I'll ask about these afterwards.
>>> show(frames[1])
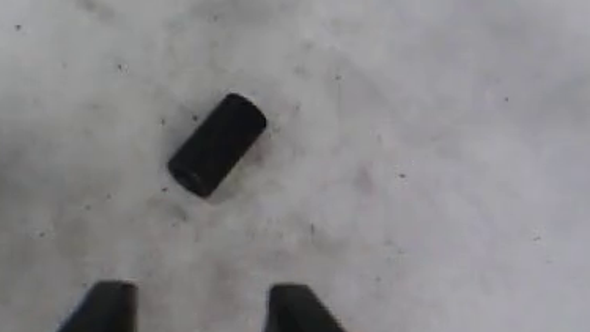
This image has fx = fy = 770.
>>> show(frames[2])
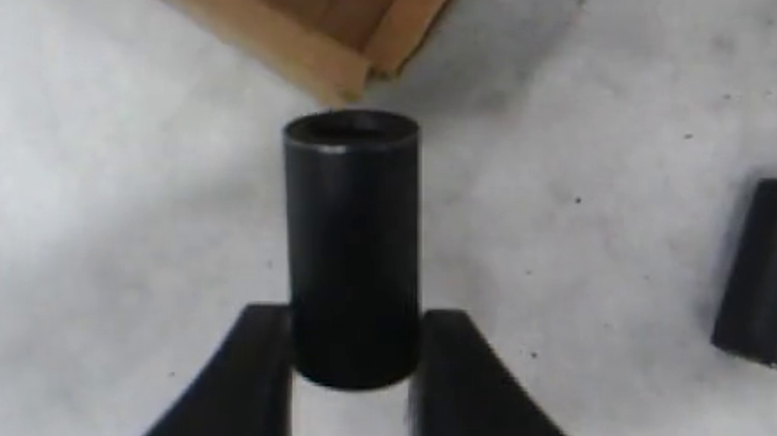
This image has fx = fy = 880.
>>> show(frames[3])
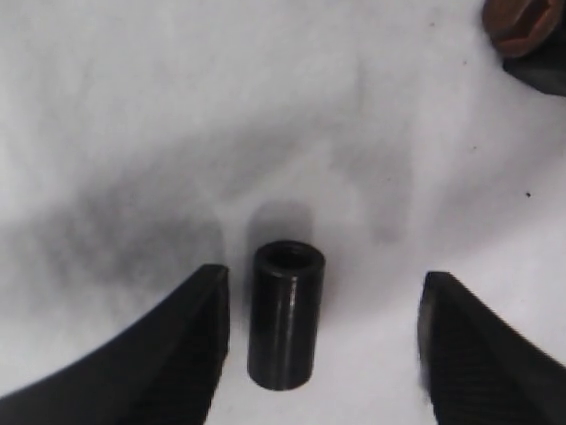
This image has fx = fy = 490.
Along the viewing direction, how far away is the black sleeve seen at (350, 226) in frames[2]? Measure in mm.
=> 110 millimetres
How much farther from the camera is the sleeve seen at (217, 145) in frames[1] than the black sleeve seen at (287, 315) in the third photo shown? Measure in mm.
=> 118 millimetres
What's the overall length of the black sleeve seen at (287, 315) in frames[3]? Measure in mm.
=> 35 millimetres
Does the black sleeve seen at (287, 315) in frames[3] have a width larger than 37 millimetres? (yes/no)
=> no
